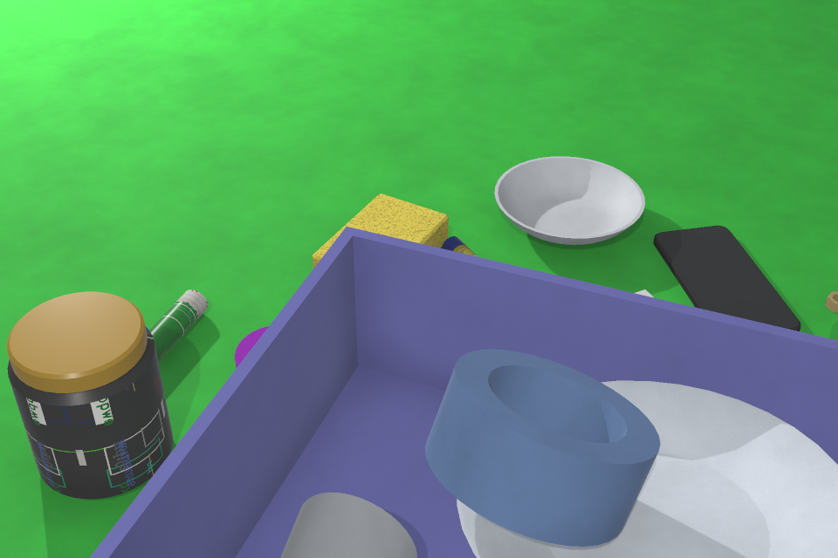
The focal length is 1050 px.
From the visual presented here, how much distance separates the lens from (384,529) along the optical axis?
1.860 feet

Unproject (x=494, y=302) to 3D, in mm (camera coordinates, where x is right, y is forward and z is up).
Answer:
(49, 683, -16)

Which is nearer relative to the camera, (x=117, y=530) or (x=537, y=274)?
(x=117, y=530)

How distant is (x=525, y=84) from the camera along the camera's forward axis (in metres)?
1.12

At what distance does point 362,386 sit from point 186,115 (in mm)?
444

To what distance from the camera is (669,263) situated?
863 millimetres

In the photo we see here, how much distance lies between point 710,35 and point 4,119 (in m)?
0.79

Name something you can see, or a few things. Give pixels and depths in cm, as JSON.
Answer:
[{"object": "battery", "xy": [177, 321], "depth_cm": 78.1}, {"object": "phone", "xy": [723, 275], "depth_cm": 84.6}]

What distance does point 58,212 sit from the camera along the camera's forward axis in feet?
3.04

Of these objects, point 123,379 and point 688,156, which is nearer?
point 123,379

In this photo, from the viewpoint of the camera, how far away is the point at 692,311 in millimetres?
634

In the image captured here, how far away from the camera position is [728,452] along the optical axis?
0.60 m

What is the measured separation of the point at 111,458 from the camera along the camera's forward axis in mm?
645

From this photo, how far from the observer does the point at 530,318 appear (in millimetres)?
679

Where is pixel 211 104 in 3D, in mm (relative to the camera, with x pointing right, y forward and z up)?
(-214, 1085, 181)

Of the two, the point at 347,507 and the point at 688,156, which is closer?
the point at 347,507

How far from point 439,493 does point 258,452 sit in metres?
0.12

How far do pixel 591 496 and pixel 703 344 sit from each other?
180mm
